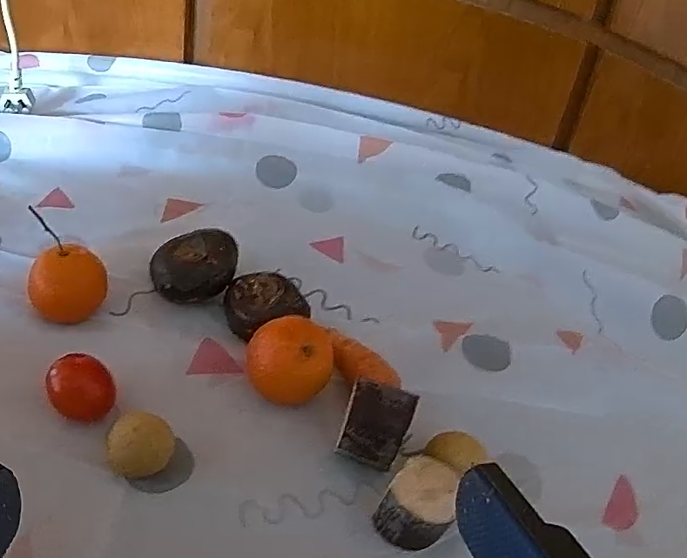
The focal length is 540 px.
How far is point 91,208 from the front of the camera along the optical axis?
316 millimetres

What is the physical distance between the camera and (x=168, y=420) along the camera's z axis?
214mm

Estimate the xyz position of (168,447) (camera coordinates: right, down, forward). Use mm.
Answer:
(-65, 65, 189)

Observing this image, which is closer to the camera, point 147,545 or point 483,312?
point 147,545

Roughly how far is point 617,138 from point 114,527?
55.7 cm

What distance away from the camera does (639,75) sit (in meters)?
0.459

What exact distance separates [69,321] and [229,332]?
0.081m

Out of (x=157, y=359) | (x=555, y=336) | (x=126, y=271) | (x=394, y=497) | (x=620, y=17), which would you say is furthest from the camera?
(x=620, y=17)

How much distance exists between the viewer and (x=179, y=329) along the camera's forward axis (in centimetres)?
25.8

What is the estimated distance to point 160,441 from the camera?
18.7cm

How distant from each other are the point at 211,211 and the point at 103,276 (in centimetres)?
11.5

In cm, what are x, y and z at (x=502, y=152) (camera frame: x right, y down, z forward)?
(15.9, -12.2, 50.0)

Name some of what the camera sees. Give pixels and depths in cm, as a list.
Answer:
- red tomato (81,386): 19.3 cm
- spotted tablecloth (554,308): 34.6 cm

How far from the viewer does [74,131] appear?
35.4cm

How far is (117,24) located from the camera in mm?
462

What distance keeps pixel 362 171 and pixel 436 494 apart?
0.864ft

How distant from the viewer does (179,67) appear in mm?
471

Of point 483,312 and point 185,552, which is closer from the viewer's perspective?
point 185,552
